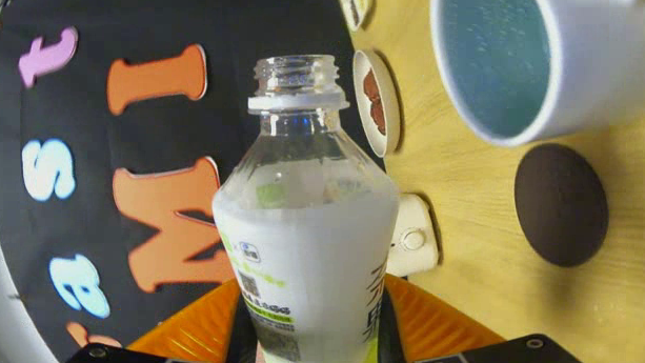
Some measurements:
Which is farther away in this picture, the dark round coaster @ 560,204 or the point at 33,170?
point at 33,170
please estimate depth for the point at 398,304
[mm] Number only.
119
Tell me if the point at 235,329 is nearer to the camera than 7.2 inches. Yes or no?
Yes
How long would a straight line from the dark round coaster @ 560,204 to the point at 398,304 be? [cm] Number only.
13.1
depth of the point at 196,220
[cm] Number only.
69.2
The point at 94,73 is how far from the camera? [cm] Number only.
70.7
